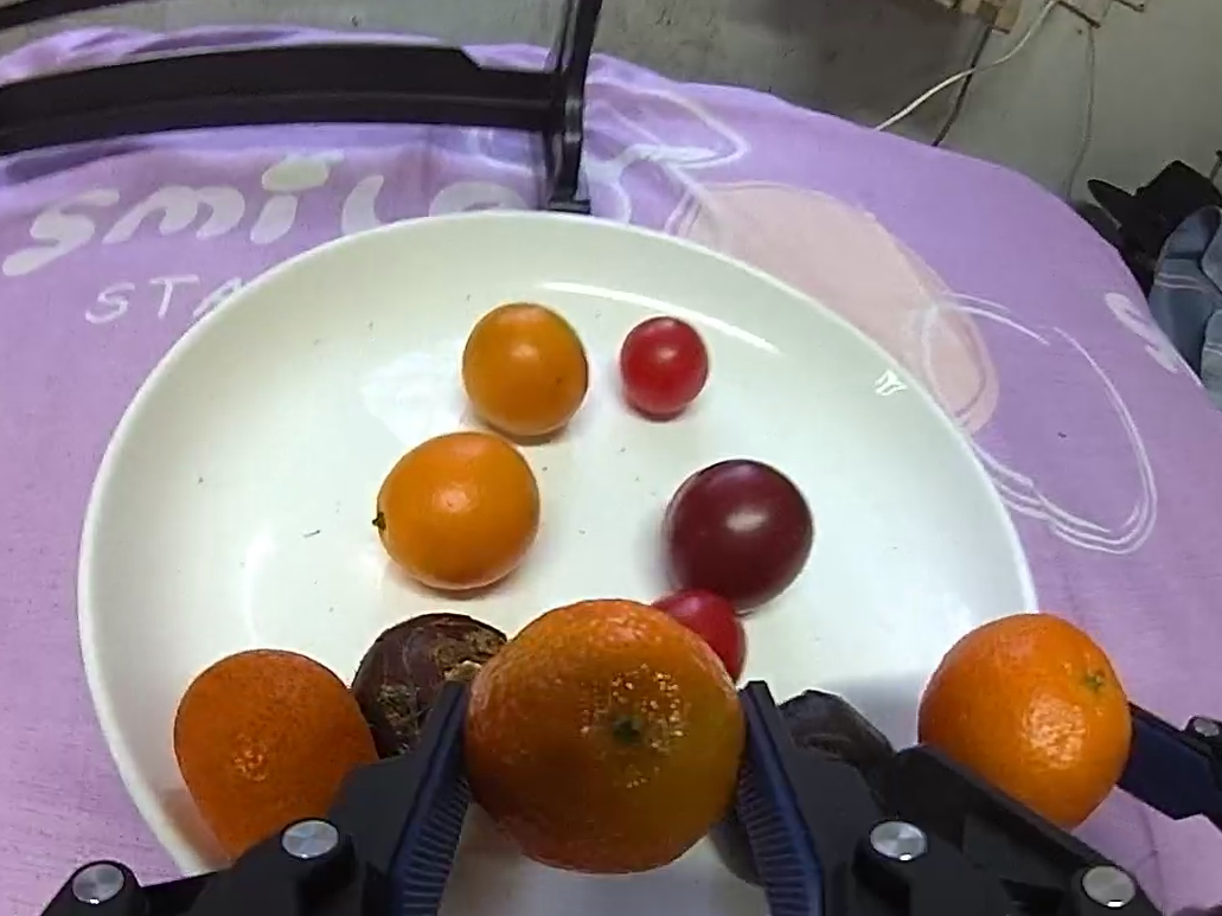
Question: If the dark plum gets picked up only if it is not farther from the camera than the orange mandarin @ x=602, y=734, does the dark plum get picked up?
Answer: no

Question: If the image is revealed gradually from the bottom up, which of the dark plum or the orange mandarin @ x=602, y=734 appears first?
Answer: the orange mandarin

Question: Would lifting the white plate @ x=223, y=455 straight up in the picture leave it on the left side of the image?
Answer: yes

